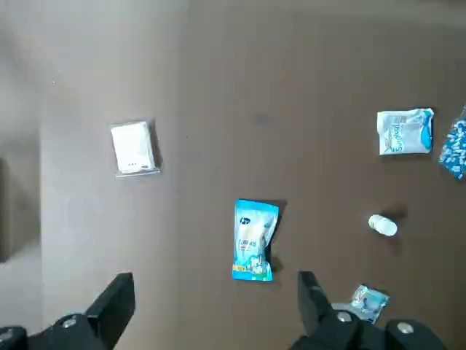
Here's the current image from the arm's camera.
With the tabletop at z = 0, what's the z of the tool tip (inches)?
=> 17.8
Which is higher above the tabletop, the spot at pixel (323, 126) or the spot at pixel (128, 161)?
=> spot at pixel (128, 161)
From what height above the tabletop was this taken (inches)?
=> 23.6
